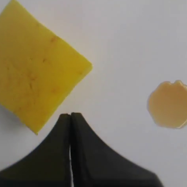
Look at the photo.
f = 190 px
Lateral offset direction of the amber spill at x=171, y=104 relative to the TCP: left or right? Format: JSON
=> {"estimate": "right"}
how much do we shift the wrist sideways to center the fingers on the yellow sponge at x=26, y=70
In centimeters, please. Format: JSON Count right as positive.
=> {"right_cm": -4.7}
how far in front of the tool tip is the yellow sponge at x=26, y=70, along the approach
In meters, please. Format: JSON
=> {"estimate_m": 0.100}
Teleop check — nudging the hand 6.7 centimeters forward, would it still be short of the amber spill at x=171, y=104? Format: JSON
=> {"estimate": true}
